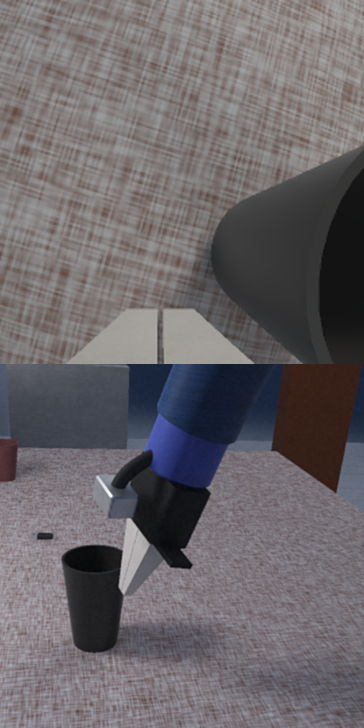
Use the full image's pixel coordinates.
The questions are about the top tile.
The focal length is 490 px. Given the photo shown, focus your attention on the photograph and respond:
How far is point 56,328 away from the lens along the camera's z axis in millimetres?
195

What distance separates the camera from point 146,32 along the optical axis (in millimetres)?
213

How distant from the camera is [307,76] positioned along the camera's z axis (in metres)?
0.230

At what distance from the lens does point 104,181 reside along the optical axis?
8.03 inches
